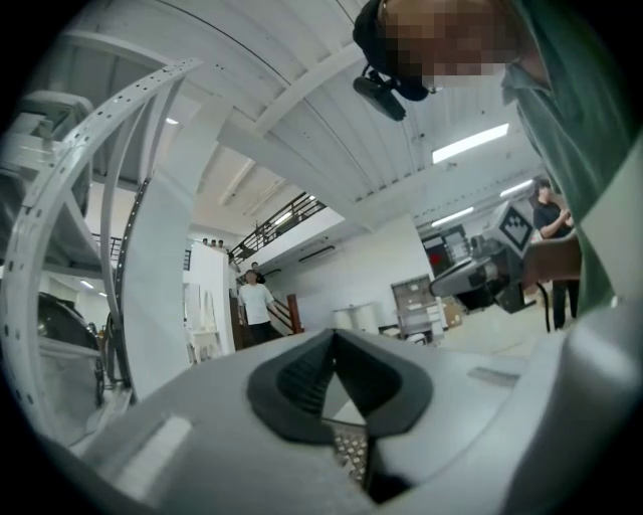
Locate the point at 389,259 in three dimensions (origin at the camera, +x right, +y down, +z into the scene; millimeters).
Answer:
(1438, 12, 3254)

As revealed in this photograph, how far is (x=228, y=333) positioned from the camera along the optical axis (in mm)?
1966

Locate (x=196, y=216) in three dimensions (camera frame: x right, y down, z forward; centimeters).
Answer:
(-462.2, -150.1, 441.1)

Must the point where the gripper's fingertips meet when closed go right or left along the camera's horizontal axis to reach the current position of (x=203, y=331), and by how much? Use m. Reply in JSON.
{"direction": "left", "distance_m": 1.989}

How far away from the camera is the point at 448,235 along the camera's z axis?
3.904m

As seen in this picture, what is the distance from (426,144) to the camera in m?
1.472

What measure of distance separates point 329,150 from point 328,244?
2657 mm

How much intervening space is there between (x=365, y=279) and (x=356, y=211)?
5.407 feet

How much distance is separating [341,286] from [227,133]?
11.633ft

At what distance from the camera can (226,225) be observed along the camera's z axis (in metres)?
5.301

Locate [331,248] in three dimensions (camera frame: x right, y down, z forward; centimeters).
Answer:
(14.0, -22.3, 353.5)

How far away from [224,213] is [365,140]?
19.370 feet

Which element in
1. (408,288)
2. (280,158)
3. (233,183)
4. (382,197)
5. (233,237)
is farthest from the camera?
(233,237)

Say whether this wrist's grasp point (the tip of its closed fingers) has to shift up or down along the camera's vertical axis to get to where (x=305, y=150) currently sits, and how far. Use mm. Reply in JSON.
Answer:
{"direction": "up", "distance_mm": 1204}

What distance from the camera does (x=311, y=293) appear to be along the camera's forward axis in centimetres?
417.6

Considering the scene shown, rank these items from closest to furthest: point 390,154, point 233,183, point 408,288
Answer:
point 390,154, point 408,288, point 233,183

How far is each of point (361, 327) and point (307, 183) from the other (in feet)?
10.579

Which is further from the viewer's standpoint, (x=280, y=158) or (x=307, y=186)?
(x=307, y=186)

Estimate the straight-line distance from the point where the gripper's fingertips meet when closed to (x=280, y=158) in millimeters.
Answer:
1591

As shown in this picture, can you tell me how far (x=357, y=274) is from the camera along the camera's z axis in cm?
359.2

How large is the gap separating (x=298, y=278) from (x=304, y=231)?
5.977ft

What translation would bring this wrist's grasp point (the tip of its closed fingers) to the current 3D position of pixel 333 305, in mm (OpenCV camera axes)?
(198, 1156, 3709)

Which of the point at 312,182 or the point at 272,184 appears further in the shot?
the point at 272,184

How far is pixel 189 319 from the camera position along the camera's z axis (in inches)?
118.97

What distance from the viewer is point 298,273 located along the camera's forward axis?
4.475 metres

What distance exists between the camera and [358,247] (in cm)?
365.8
